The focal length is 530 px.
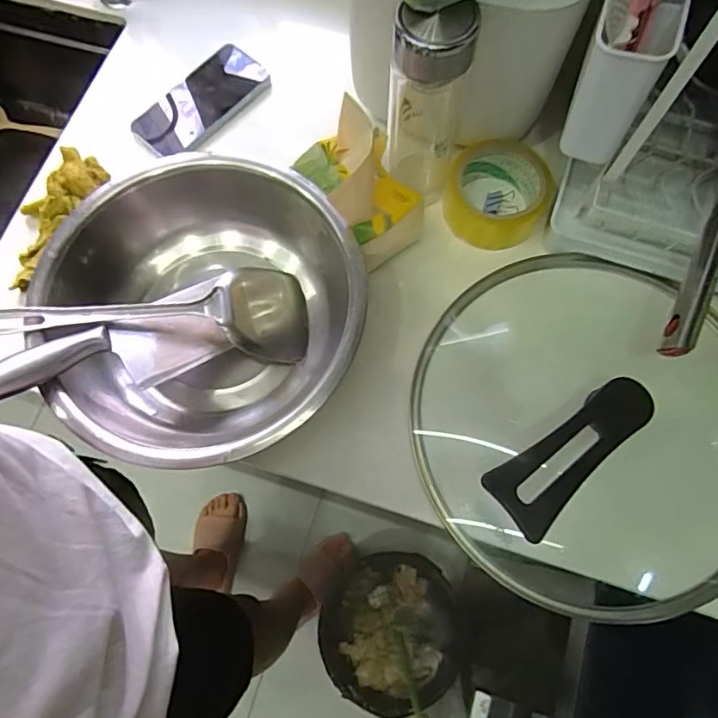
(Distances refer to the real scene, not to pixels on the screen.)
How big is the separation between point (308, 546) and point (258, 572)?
126mm

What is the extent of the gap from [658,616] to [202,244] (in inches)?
21.10

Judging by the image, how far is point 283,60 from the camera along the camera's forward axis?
0.75 meters

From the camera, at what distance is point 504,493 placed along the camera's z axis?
0.38 meters

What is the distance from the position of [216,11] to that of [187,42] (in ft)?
0.20

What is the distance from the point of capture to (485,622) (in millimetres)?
1029

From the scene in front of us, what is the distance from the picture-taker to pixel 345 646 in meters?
1.00

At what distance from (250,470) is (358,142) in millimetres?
991

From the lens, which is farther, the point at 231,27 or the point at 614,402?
the point at 231,27

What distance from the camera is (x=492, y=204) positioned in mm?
565

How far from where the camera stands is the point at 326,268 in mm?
594

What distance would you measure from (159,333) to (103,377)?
6.0cm

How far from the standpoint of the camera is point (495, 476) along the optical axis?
38.4 cm

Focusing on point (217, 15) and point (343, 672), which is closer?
point (217, 15)

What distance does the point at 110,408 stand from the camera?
0.45 meters

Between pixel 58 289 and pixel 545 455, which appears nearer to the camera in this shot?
pixel 545 455

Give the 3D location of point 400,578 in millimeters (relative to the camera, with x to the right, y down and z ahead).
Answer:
(82, 429, 1037)

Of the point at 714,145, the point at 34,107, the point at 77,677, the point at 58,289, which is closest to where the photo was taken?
the point at 77,677

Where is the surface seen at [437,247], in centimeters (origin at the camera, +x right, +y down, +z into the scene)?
(8.2, -11.6, 55.4)

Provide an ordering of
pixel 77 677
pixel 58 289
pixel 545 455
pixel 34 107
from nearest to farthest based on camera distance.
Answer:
pixel 77 677
pixel 545 455
pixel 58 289
pixel 34 107

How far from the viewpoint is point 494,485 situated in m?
0.38

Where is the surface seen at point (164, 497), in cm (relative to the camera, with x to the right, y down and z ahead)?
(-45.4, 32.3, 124.3)

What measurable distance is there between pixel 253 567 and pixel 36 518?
3.357 ft
